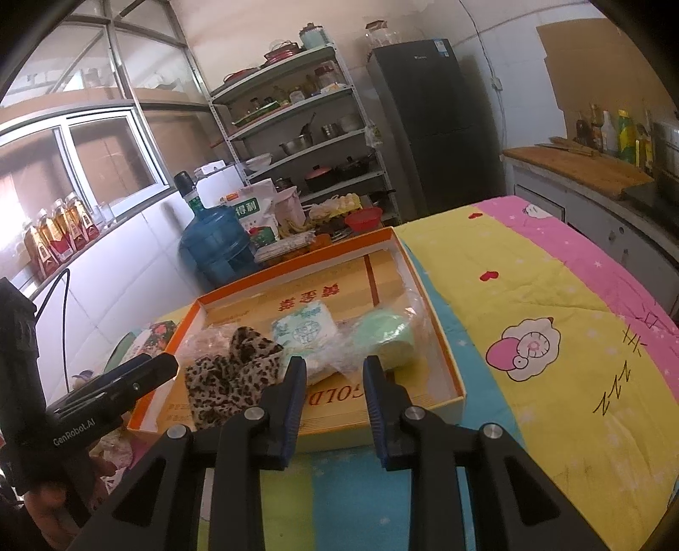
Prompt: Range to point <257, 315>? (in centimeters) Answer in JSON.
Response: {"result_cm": 31.0}

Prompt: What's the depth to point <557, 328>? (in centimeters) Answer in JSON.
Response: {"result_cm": 14.2}

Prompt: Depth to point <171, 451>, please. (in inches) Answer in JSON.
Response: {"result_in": 2.2}

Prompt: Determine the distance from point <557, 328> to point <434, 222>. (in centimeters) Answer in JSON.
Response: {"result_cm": 23.9}

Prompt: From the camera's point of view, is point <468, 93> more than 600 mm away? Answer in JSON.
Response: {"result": true}

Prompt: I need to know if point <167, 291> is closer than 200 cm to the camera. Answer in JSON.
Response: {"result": true}

